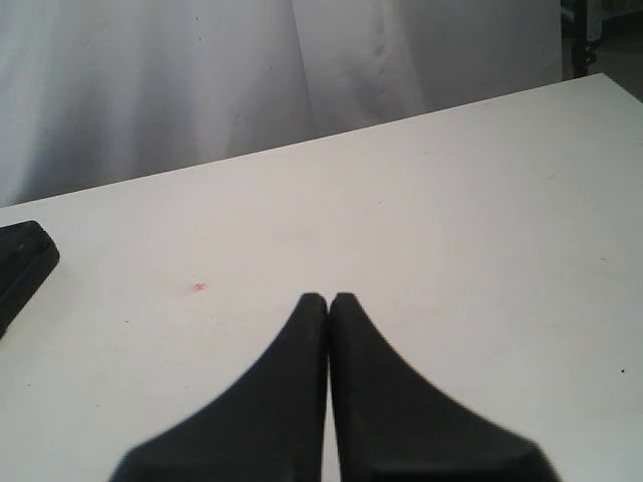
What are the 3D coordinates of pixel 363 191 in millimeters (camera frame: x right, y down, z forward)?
(46, -32, 536)

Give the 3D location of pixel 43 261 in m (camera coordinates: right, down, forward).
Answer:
(-0.302, 0.045, 0.545)

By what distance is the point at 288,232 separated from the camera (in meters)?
0.507

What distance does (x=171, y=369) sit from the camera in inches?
15.36

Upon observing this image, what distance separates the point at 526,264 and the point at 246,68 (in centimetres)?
55.7

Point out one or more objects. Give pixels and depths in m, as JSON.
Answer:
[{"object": "case", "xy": [19, 266], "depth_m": 0.505}]

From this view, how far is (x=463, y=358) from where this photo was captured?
0.328 meters

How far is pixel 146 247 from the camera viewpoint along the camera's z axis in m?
0.556

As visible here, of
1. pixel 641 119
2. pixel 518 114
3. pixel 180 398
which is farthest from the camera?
pixel 518 114

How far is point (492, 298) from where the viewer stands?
0.364 meters

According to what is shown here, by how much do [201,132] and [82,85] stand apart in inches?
7.78

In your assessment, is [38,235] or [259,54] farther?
[259,54]

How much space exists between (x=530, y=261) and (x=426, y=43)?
1.600 feet

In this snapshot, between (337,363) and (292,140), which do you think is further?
(292,140)

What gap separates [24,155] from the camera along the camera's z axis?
843 mm

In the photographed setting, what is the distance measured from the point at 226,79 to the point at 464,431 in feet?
2.606

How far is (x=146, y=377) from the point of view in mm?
390

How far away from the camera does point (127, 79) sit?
0.805m
